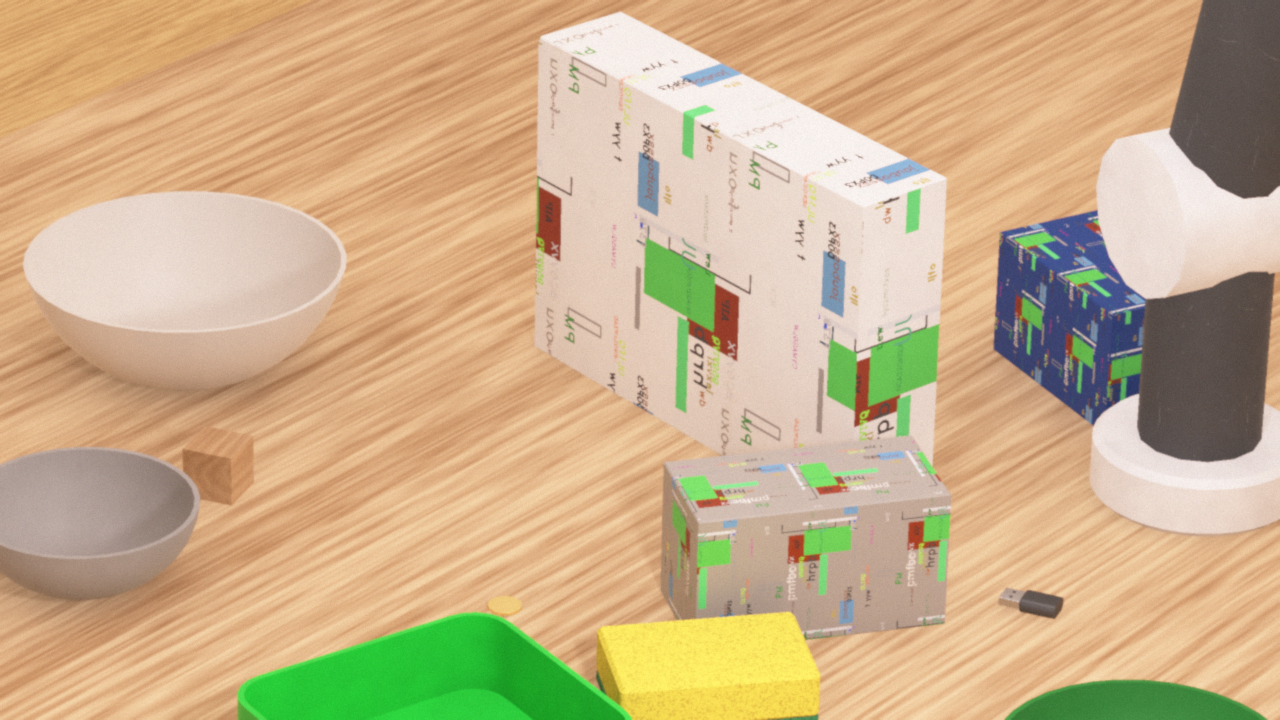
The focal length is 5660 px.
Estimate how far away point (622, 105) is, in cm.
312.4
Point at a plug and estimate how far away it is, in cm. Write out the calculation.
Position in the image: (1032, 602)
Opposite edges: (1000, 595), (1061, 608)
Apparent size = √((1061 − 1000)² + (608 − 595)²) = 62 px
True size ≈ 3.4 cm
Depth = focal length × true size ÷ apparent size = 5660 × 3.4 ÷ 62 = 310.4 cm
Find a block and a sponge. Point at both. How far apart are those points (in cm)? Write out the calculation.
Block: at (220, 464), depth ≈ 307.0 cm
Sponge: at (710, 669), depth ≈ 287.0 cm
Difference in the image plane ≈ 28.2 cm
Depth difference = 307.0 − 287.0 = 20.0 cm
Total distance = √(difference in the image plane² + depth difference²) = √(28.2² + 20.0²) = 34.6 cm
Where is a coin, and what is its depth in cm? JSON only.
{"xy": [504, 605], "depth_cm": 298.3}
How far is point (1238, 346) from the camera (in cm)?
304.4
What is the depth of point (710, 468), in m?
2.963
